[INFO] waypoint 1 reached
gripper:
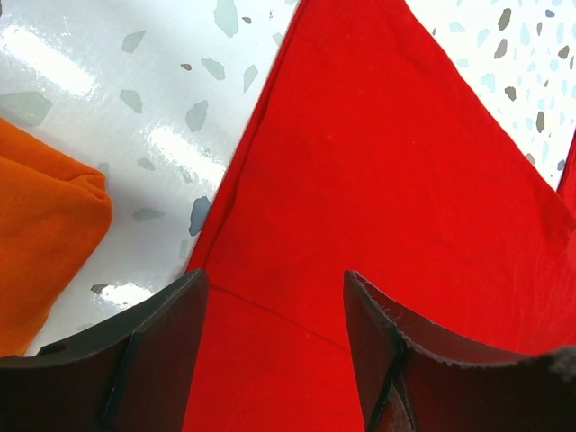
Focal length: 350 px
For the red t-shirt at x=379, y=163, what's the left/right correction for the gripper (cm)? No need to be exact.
right: 7 centimeters
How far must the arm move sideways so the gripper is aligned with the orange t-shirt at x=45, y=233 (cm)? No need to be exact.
left: 8 centimeters
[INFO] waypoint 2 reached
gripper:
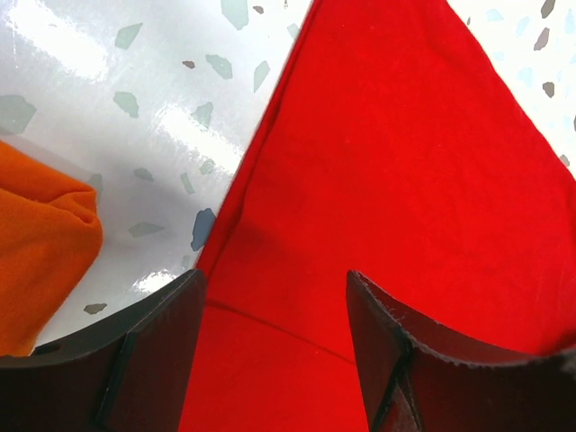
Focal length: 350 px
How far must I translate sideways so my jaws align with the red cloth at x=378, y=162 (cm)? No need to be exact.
right: 6 centimeters
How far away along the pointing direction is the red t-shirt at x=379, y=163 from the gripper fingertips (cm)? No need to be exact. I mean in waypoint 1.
around 11 centimeters
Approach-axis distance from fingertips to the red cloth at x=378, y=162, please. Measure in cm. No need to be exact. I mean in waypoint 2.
around 9 centimeters
